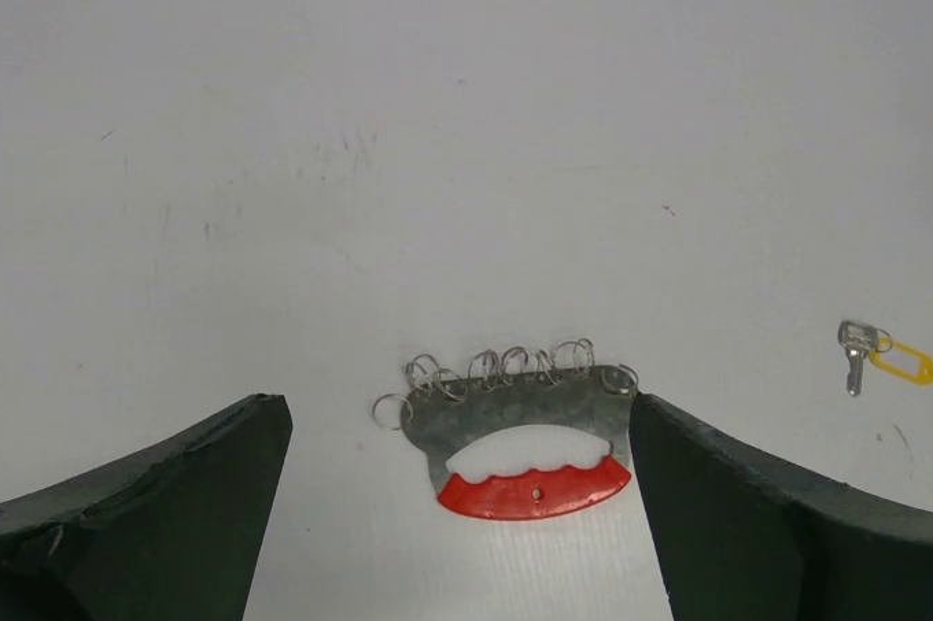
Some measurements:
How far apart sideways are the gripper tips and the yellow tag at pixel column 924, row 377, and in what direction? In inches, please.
12.3 right
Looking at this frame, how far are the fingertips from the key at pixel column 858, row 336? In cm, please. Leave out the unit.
37.1
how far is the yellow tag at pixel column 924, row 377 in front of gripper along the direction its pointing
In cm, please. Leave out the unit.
15.2
